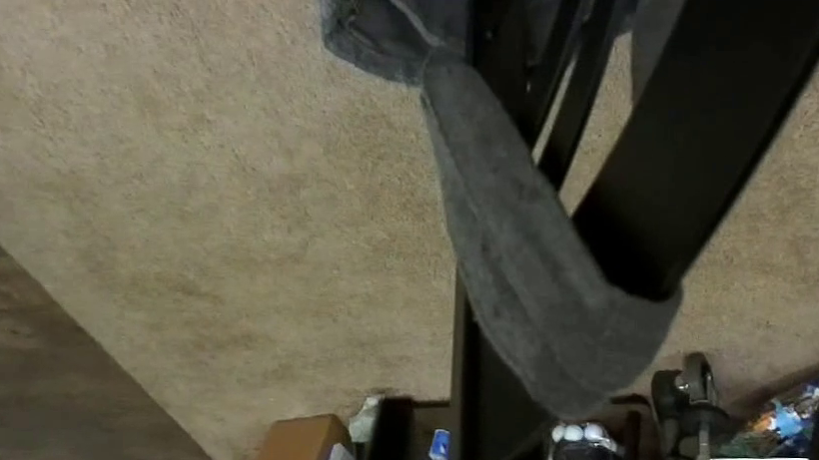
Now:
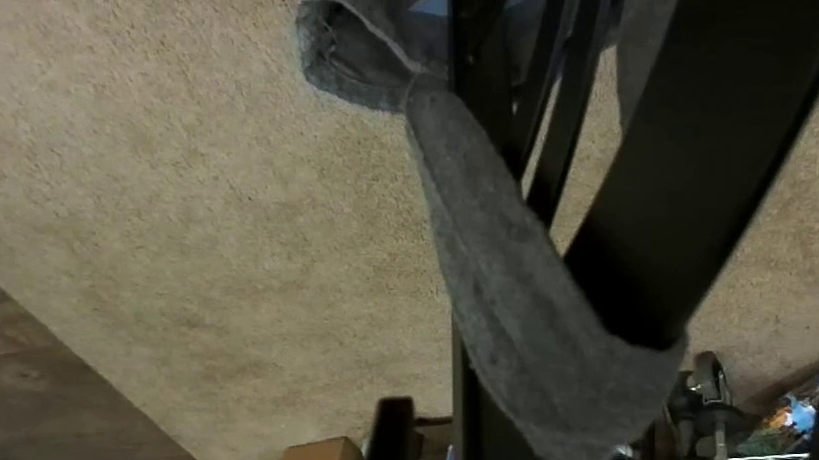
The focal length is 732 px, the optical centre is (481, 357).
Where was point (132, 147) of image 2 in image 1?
[139, 109]
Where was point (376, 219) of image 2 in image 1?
[378, 198]
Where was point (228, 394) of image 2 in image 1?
[218, 364]
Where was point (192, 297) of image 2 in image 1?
[189, 264]
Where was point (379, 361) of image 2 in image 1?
[371, 341]
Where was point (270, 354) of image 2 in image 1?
[263, 327]
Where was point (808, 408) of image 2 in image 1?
[792, 414]
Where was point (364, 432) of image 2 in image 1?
[353, 414]
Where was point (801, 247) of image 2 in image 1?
[796, 255]
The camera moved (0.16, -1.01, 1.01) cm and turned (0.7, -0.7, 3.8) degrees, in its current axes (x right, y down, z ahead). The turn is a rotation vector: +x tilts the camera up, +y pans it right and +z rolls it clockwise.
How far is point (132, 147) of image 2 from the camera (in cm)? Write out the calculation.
Same point in image 1: (139, 109)
Lens distortion: small
Corrected for the turn = (139, 109) rotated by (-0.7, 0.7, -3.8) degrees = (136, 143)
Disparity in x = 136 - 132 = 4 px, too small to triangulate
Depth ≈ 125.7 cm
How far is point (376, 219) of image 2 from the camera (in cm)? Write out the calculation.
Same point in image 1: (378, 198)
Lens distortion: small
Corrected for the turn = (378, 198) rotated by (-0.7, 0.7, -3.8) degrees = (377, 214)
Disparity in y = 214 - 219 = -5 px, too small to triangulate
Depth ≈ 128.8 cm
